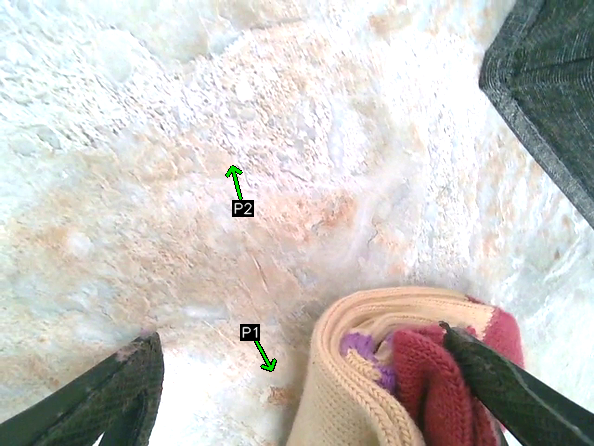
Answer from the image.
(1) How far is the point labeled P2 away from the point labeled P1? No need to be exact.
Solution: About 65 mm
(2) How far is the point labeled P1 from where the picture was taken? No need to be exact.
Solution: About 116 mm
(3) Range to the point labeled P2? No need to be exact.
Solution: About 98 mm
